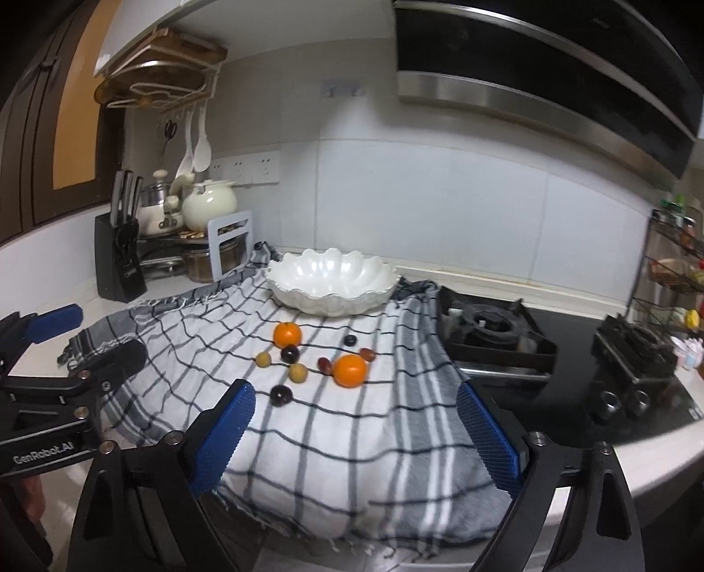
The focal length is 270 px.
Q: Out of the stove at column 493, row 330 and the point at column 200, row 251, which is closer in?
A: The stove at column 493, row 330
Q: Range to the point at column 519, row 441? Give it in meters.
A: About 0.065 m
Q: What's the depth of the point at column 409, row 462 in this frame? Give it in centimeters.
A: About 24.3 cm
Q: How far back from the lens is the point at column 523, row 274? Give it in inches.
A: About 25.1 in
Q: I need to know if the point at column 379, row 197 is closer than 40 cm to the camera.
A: No
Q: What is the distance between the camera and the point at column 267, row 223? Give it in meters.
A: About 0.735 m
